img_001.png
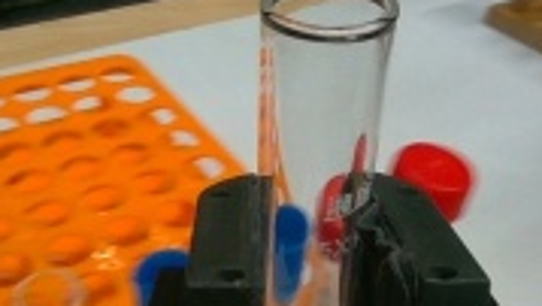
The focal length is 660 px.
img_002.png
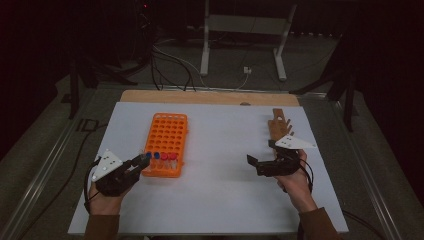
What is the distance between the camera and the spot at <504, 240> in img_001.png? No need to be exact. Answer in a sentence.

The spot at <504, 240> in img_001.png is at a depth of 13in.

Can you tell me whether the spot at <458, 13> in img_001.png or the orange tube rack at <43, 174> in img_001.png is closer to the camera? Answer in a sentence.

Of the spot at <458, 13> in img_001.png and the orange tube rack at <43, 174> in img_001.png, the one in front from the camera's view is the orange tube rack at <43, 174> in img_001.png.

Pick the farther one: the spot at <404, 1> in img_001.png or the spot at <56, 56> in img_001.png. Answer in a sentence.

Of the spot at <404, 1> in img_001.png and the spot at <56, 56> in img_001.png, the more distant from the viewpoint is the spot at <404, 1> in img_001.png.

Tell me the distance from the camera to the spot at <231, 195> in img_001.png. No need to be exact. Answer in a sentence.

Along the camera's viewing axis, the spot at <231, 195> in img_001.png is 4in out.

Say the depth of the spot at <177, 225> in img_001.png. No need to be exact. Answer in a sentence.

The camera is separated from the spot at <177, 225> in img_001.png by 10in.

